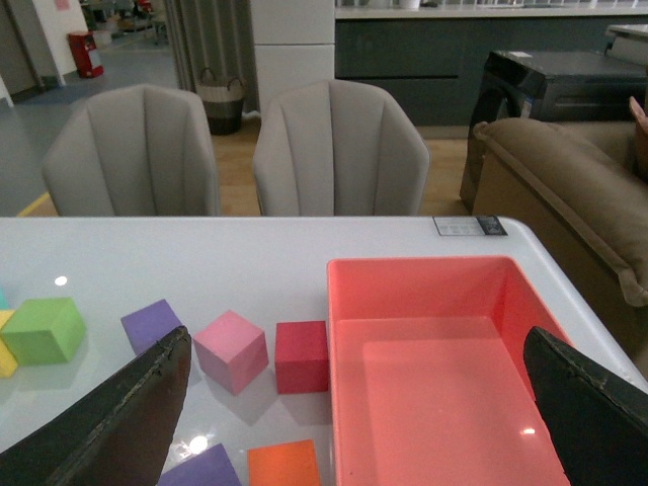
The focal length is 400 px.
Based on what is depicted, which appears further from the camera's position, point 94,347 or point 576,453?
point 94,347

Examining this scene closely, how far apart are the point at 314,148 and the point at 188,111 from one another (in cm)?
34.0

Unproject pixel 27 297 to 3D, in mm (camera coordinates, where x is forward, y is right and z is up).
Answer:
(633, -471, -78)

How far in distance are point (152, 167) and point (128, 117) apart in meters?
0.14

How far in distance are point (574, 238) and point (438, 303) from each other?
29.39 inches

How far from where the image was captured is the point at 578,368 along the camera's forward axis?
8.2cm

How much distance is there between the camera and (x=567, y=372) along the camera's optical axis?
83 millimetres

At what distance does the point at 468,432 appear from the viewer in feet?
1.47

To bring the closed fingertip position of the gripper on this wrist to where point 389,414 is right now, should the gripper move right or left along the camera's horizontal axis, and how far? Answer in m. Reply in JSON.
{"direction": "right", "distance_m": 0.067}

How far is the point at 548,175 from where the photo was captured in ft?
3.98

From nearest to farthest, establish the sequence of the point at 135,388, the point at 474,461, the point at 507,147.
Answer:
1. the point at 135,388
2. the point at 474,461
3. the point at 507,147

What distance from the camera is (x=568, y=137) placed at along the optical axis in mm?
1370

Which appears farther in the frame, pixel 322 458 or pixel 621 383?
pixel 322 458

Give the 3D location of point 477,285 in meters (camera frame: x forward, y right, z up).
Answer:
(0.559, 0.213, -0.052)

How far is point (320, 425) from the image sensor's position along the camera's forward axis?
1.505ft

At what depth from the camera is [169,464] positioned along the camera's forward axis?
421mm

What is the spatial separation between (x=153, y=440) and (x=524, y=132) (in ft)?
5.24

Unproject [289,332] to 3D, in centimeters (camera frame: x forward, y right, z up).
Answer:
(48.8, -4.3, -10.2)

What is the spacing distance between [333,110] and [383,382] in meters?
0.74

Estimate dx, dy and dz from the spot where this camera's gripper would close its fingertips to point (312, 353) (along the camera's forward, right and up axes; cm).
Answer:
(36.3, -2.2, -9.9)

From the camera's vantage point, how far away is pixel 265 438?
0.45 m

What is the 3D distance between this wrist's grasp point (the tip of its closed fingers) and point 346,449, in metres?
0.38

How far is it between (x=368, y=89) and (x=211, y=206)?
51.5 cm

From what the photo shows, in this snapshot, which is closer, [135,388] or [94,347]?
[135,388]

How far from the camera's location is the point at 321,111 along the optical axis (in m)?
1.02

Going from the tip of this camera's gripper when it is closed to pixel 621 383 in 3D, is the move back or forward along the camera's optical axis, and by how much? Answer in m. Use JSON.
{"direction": "back", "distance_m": 0.023}

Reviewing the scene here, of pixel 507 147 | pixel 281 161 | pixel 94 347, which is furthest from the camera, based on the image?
pixel 507 147
